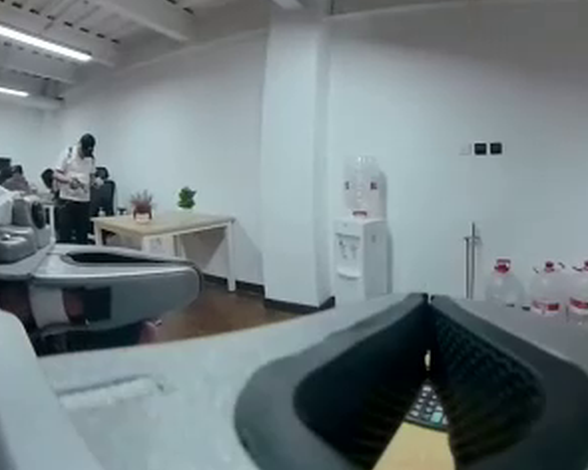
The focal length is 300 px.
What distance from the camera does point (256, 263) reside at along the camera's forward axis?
2938 millimetres

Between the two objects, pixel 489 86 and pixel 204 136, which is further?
pixel 204 136

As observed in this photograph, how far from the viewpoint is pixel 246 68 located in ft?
8.55

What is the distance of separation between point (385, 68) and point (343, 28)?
1.684 ft

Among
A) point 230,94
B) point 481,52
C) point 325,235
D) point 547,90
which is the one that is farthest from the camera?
point 230,94

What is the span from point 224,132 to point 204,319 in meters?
1.59

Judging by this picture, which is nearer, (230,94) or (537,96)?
(537,96)

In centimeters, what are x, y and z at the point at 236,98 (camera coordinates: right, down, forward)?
(-58.9, -119.2, 271.4)

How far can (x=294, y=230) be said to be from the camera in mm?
2371

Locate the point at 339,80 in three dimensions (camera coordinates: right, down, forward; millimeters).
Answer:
(287, -1171, 2133)

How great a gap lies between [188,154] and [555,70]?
10.996ft

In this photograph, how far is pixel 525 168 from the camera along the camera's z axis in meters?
1.55

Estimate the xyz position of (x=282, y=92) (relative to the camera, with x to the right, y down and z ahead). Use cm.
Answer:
(-14.6, -105.6, 221.6)

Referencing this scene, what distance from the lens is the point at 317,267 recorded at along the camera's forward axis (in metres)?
2.35

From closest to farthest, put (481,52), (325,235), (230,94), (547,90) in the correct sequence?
(547,90) < (481,52) < (325,235) < (230,94)

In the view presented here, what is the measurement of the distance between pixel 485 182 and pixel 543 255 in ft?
2.22

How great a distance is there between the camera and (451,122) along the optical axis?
69.23 inches

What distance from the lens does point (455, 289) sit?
6.555 ft

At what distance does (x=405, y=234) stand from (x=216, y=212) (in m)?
1.81

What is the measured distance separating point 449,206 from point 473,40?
1.23 m

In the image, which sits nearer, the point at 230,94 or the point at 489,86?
the point at 489,86

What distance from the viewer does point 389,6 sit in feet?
5.75

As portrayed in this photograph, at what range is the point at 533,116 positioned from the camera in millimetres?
1433
